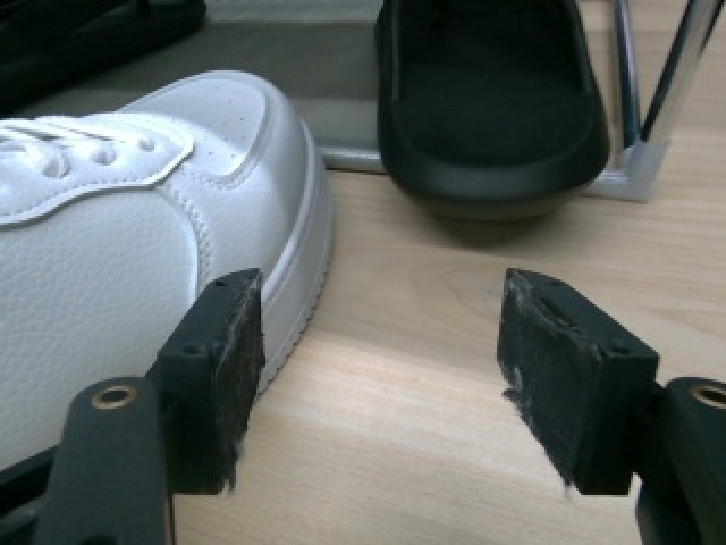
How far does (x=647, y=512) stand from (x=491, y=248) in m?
0.14

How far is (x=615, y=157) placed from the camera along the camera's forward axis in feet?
0.75

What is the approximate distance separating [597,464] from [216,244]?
0.10 meters

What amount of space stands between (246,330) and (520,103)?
0.558 feet

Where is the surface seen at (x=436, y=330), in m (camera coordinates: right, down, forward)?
(0.025, 0.020, 0.171)

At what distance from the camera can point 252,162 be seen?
6.32 inches

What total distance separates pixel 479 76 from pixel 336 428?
0.18 metres

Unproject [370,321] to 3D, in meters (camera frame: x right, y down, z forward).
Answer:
(0.003, 0.017, 0.176)

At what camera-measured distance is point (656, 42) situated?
31.9 centimetres

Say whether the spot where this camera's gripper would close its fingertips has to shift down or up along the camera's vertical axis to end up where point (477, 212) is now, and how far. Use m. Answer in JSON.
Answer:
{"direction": "up", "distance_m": 0.028}

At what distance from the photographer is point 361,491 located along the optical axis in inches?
5.28

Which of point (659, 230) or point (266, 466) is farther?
point (659, 230)

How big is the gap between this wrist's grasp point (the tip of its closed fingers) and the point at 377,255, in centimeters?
8.9

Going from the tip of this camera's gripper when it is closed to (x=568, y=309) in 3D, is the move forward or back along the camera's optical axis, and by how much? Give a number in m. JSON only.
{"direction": "back", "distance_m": 0.032}

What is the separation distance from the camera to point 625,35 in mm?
305

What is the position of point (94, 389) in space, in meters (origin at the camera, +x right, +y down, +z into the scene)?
(-0.037, 0.016, 0.066)

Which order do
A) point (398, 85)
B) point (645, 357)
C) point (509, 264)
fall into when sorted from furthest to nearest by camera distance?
1. point (398, 85)
2. point (509, 264)
3. point (645, 357)

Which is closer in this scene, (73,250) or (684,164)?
(73,250)

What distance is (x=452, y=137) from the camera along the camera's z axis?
0.19m

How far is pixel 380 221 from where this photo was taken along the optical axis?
21.6 cm

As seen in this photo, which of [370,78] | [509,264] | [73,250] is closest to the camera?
[73,250]

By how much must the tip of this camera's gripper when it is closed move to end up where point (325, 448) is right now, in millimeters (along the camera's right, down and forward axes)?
(-14, 45, 31)

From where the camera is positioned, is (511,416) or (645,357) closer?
(645,357)

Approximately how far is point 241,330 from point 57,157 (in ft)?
0.22

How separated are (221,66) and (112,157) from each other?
0.26m

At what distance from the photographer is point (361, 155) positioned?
0.792ft

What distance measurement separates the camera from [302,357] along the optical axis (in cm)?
16.7
